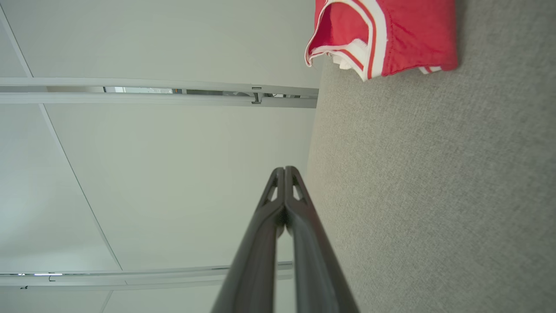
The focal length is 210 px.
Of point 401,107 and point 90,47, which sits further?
point 90,47

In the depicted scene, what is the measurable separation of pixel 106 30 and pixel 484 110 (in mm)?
874

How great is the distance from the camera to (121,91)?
696mm

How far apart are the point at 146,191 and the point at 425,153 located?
99.8 cm

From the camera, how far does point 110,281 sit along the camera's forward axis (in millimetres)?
1122

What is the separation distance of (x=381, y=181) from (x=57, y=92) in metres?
0.968

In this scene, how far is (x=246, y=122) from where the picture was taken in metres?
0.824

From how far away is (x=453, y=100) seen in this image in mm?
146

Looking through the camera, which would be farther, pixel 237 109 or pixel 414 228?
pixel 237 109

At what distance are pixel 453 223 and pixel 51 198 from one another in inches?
50.33

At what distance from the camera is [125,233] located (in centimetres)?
99.3

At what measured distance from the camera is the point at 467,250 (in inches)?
5.50

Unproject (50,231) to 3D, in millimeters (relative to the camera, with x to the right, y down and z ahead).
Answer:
(-1039, 342, 927)

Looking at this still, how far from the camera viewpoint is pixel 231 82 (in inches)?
29.94

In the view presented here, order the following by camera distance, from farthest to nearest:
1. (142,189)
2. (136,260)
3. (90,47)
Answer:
(136,260) → (142,189) → (90,47)

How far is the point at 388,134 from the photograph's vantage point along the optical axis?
0.210 metres

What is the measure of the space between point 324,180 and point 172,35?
0.647 m

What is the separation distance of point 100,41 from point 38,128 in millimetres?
400

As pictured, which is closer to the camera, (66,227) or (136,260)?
(66,227)

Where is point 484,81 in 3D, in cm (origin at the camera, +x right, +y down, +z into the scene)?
(12.7, -4.6, 12.6)

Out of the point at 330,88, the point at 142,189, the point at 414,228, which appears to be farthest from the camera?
the point at 142,189

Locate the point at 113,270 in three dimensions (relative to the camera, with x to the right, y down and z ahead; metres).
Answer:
(-0.874, 0.607, 1.106)

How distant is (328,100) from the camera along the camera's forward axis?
367 mm
